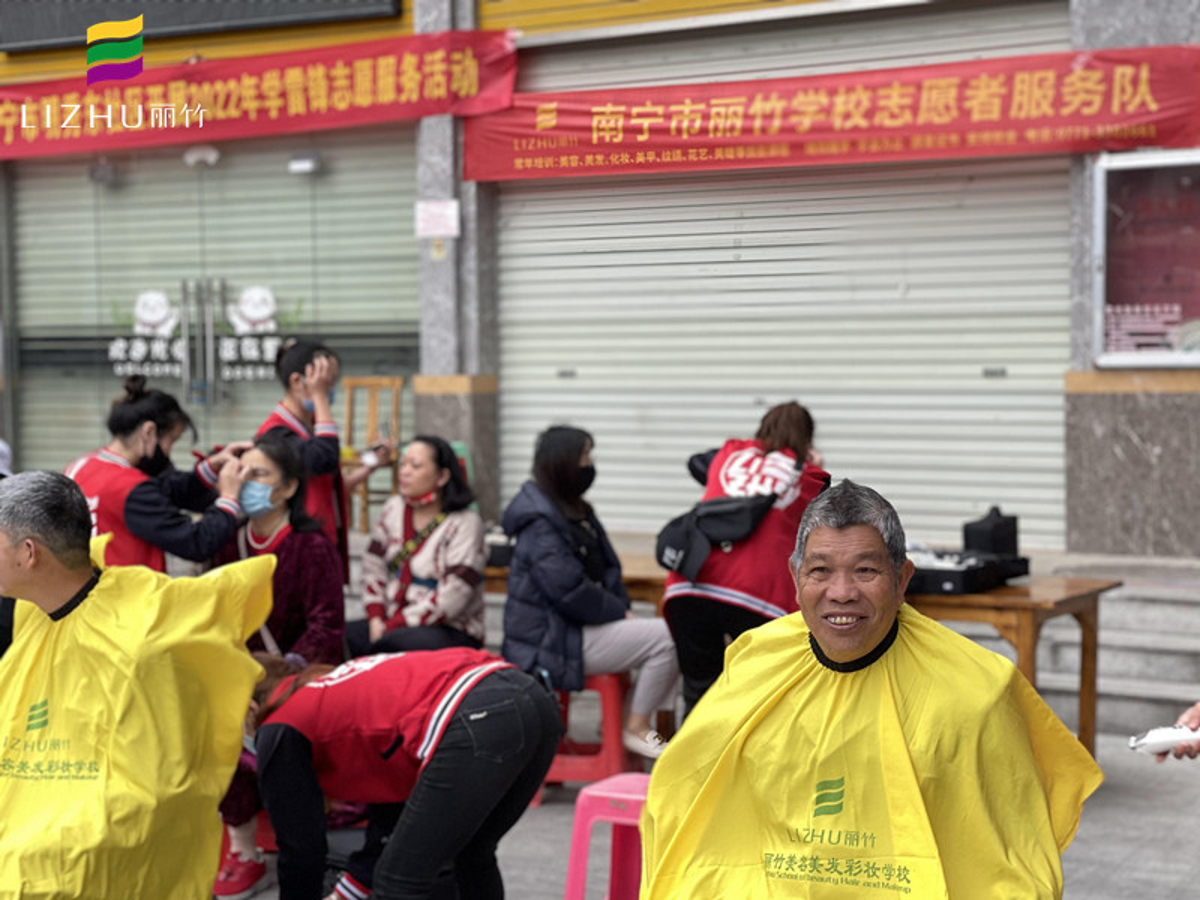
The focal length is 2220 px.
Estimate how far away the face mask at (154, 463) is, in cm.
625.0
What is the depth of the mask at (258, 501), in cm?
650.0
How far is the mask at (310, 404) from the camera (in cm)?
810.0
